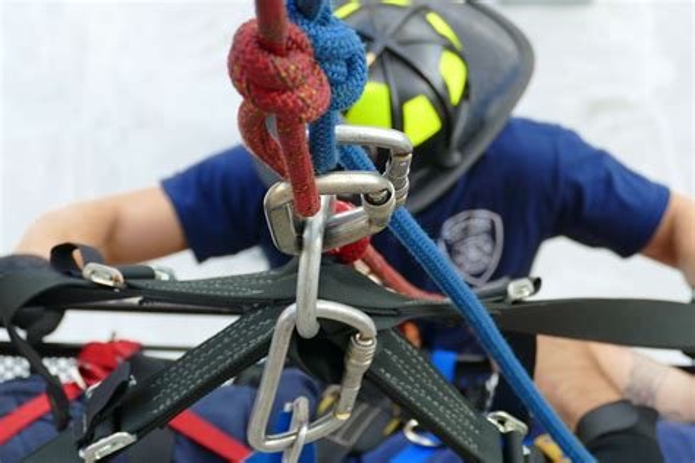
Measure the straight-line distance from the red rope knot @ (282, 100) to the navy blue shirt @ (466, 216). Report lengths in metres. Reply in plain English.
The actual distance between the red rope knot @ (282, 100) and the navy blue shirt @ (466, 216) is close to 0.81 m.
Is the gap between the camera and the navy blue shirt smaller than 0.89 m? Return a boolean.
False
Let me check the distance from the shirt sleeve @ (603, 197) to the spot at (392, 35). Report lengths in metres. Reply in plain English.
Measured point to point, the shirt sleeve @ (603, 197) and the spot at (392, 35) are 0.33 m apart.
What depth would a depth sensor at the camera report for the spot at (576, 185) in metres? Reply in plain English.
The camera is separated from the spot at (576, 185) by 1.70 m.
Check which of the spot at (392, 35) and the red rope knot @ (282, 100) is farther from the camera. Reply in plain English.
When the spot at (392, 35) and the red rope knot @ (282, 100) are compared by camera distance, the farther is the spot at (392, 35).
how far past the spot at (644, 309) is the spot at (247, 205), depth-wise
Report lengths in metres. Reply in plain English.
Relative to the spot at (644, 309), the spot at (247, 205) is further back by 0.49 m.
